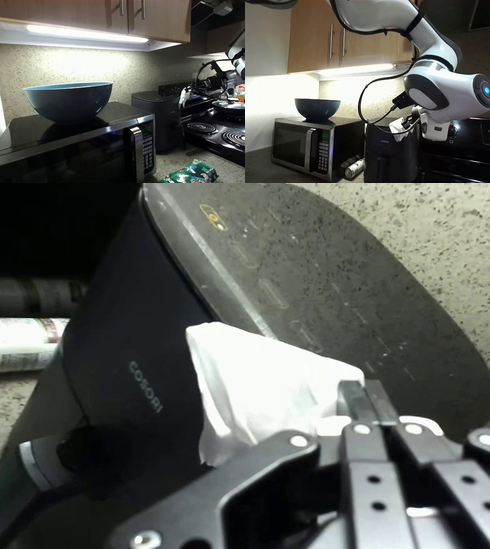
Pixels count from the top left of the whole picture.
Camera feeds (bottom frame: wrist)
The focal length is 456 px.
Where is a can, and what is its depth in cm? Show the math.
Pixel: (18, 344)
Endpoints: (16, 318), (16, 372)
Size in pixels = 372 − 318 = 54 px
True size ≈ 5.3 cm
Distance from the camera = focal length × true size / size in pixels = 456 × 5.3 / 54 = 44.8 cm
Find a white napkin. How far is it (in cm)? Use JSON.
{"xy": [267, 381], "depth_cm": 17.0}
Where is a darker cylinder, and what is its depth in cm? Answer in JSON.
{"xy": [25, 296], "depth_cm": 47.7}
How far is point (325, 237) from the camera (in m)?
0.360
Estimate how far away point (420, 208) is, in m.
0.443
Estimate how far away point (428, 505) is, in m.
0.105
